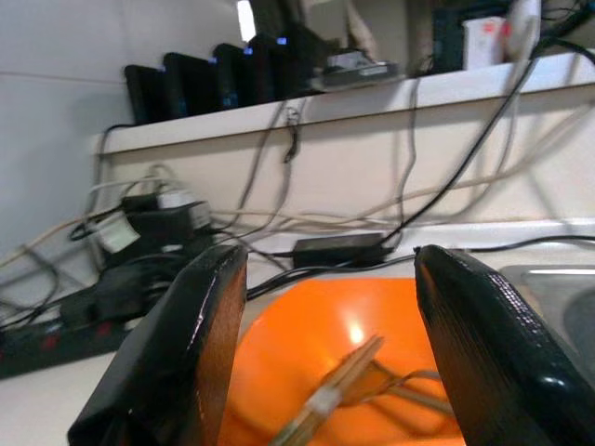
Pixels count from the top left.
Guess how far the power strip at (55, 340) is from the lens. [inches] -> 15.8
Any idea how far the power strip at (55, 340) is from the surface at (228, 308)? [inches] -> 16.5
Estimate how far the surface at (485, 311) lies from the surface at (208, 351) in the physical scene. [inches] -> 2.0
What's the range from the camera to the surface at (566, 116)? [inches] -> 17.6
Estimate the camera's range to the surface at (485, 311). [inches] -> 2.7
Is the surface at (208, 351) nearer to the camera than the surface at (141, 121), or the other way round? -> surface at (208, 351)
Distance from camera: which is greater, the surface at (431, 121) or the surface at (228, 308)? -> surface at (431, 121)
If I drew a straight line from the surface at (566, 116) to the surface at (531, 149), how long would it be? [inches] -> 2.0
